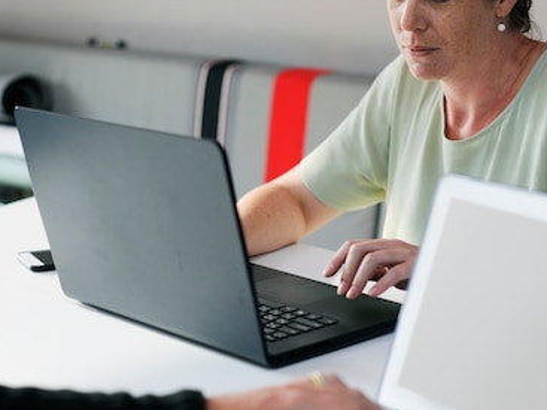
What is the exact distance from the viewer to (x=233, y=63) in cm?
290

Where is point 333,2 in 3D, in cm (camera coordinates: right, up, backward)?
(15, 51, -284)

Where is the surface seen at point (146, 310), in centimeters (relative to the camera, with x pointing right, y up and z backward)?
(-16, -13, -140)

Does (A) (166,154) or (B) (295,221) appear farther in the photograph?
(B) (295,221)

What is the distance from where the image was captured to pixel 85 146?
135 cm

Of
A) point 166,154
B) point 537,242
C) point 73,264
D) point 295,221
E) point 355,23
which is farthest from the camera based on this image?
point 355,23

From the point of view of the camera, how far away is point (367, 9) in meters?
2.78

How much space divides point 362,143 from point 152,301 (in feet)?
2.36

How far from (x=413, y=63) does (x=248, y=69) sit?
40.4 inches

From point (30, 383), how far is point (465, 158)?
0.88 meters

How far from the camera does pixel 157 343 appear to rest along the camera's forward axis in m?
1.36

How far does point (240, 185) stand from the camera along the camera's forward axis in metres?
2.84

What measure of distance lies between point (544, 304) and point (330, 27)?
1.90 metres

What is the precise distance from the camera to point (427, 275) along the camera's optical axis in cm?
113

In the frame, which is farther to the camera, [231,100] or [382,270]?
[231,100]

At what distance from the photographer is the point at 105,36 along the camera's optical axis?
3.32 metres

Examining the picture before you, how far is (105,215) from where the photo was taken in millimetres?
1366

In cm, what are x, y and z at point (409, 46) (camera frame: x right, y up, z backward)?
(22, 25, -184)

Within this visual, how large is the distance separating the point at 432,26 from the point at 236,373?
0.80 metres

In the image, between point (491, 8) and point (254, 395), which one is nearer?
point (254, 395)

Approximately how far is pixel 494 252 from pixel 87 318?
1.90 feet

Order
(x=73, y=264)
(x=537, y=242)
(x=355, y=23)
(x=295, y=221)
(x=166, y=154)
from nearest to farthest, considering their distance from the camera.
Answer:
(x=537, y=242) < (x=166, y=154) < (x=73, y=264) < (x=295, y=221) < (x=355, y=23)

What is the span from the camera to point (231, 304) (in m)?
1.27
